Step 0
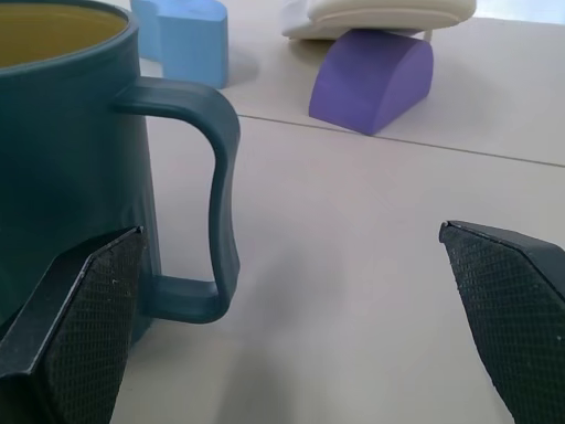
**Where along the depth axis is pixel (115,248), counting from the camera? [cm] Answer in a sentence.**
It's roughly 7.9 cm from the lens.

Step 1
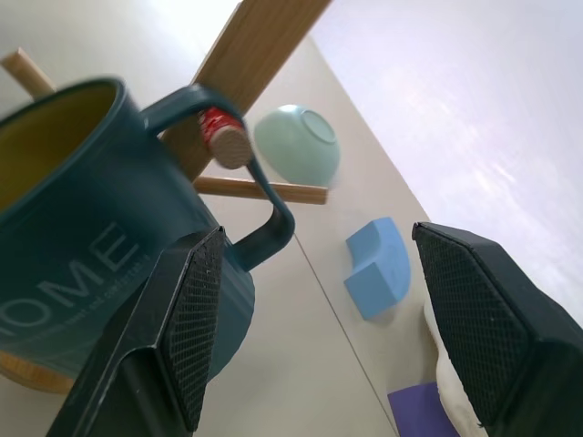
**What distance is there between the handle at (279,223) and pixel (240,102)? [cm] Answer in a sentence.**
They're about 5.3 cm apart.

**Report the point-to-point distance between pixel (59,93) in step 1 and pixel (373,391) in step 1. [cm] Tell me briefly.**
Best guess: 34.0 cm.

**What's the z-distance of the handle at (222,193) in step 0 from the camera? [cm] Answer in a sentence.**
It's roughly 11.5 cm from the lens.

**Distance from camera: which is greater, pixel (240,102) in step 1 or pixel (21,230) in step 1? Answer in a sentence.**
It's pixel (240,102) in step 1.

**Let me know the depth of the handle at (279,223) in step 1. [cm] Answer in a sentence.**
I'd say 15.8 cm.

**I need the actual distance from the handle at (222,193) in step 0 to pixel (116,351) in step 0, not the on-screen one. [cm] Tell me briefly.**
About 5.2 cm.

